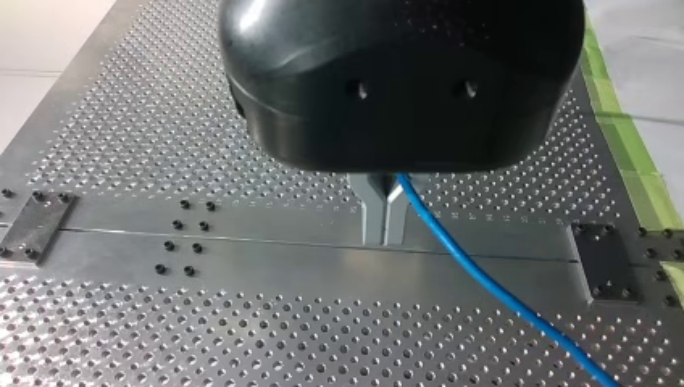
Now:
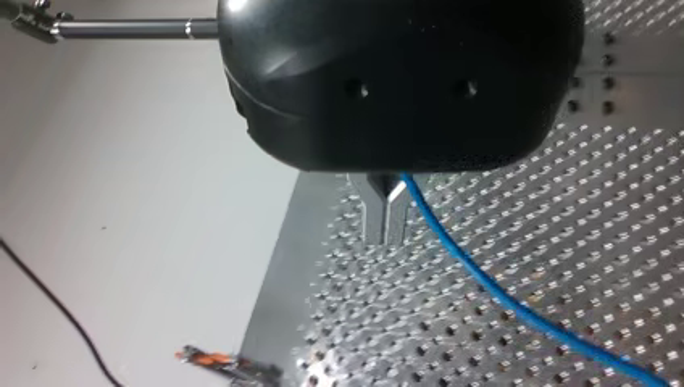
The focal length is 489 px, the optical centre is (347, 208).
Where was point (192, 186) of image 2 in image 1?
out of view
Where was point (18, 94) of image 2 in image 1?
out of view
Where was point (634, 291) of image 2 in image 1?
out of view
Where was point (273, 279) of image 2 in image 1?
out of view
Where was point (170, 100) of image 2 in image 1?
out of view
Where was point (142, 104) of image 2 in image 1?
out of view
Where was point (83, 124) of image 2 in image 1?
out of view
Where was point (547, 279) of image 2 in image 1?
out of view
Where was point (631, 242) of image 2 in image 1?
out of view
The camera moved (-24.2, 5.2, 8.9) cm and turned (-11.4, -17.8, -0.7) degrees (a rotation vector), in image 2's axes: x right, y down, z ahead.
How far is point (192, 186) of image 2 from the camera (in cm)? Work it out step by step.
Same point in image 1: out of view, so can't triangulate
Estimated depth: about 54.1 cm
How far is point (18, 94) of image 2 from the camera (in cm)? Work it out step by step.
Same point in image 1: out of view, so can't triangulate
Estimated depth: about 70.3 cm
